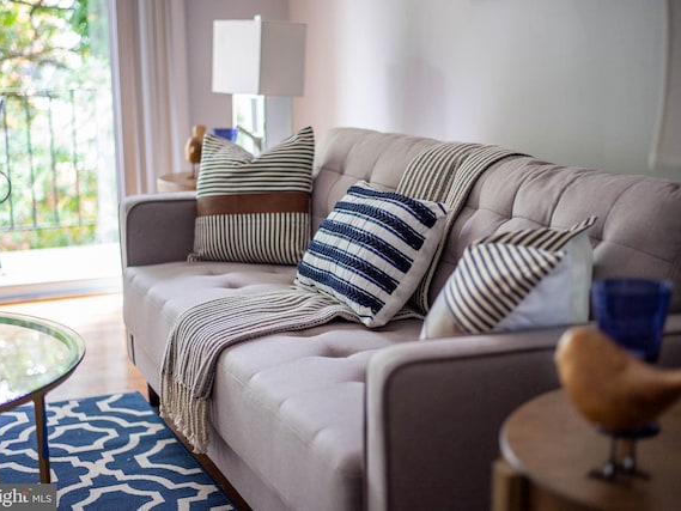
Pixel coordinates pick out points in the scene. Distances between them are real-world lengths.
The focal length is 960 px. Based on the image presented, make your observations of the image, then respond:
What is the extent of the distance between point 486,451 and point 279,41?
245 cm

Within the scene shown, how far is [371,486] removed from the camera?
165cm

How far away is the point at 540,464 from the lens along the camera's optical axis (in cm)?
121

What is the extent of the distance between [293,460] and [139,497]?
0.80 metres

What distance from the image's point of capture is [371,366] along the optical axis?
1.62 meters

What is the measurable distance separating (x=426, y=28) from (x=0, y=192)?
2578mm

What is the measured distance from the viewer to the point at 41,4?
464 centimetres

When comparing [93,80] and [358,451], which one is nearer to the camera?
[358,451]

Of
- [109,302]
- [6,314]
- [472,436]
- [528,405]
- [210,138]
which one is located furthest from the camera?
[109,302]

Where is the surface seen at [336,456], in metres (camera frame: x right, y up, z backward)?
(-0.01, -0.36, -1.72)

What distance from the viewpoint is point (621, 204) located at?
201cm

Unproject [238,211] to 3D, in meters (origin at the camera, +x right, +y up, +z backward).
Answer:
(-0.34, 0.15, -3.22)

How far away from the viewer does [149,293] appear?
298 cm

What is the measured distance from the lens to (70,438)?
2924 mm

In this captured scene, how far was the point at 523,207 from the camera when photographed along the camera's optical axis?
226 centimetres

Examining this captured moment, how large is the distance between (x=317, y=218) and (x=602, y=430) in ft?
6.89

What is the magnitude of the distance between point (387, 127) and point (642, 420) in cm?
288

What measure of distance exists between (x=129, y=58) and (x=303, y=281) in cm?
231

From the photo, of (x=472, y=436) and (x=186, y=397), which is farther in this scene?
(x=186, y=397)

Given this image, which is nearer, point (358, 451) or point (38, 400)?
point (358, 451)

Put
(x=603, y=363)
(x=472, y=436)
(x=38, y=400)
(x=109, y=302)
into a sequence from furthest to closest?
(x=109, y=302) > (x=38, y=400) > (x=472, y=436) > (x=603, y=363)

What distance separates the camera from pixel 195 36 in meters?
4.80

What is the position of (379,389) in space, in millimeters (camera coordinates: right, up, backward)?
(66, -222, -1591)
